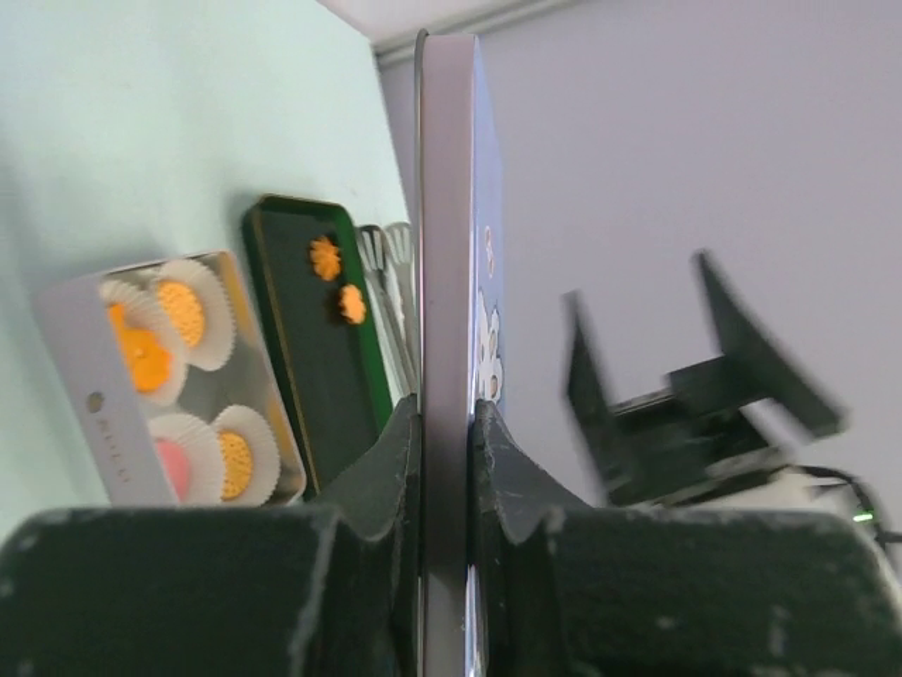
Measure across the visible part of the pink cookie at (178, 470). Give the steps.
Physical span ≈ 3.7 cm
Endpoints: (165, 438), (187, 489)
Span in the image = √((187 − 165)² + (489 − 438)²) = 56 px
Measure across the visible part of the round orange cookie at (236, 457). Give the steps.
Physical span ≈ 4.6 cm
Endpoints: (235, 433), (238, 496)
Span in the image = √((238 − 235)² + (496 − 433)²) = 63 px
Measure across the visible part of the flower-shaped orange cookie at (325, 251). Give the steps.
Physical span ≈ 4.7 cm
Endpoints: (325, 236), (325, 279)
Span in the image = 279 − 236 = 43 px
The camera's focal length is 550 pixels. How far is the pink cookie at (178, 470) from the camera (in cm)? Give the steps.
Depth = focal length × physical span / span in the image = 550 × 3.7 / 56 = 36.3 cm
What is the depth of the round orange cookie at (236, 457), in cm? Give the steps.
Depth = focal length × physical span / span in the image = 550 × 4.6 / 63 = 40.2 cm
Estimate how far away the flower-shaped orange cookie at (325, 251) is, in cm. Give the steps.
Depth = focal length × physical span / span in the image = 550 × 4.7 / 43 = 60.1 cm
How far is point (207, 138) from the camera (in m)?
0.45
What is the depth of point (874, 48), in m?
0.70
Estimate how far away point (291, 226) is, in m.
0.54
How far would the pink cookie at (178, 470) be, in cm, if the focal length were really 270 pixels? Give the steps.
Depth = focal length × physical span / span in the image = 270 × 3.7 / 56 = 17.8 cm
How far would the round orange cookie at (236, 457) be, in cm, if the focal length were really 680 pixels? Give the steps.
Depth = focal length × physical span / span in the image = 680 × 4.6 / 63 = 49.7 cm
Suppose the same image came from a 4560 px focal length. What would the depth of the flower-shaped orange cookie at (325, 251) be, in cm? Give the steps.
Depth = focal length × physical span / span in the image = 4560 × 4.7 / 43 = 498.4 cm
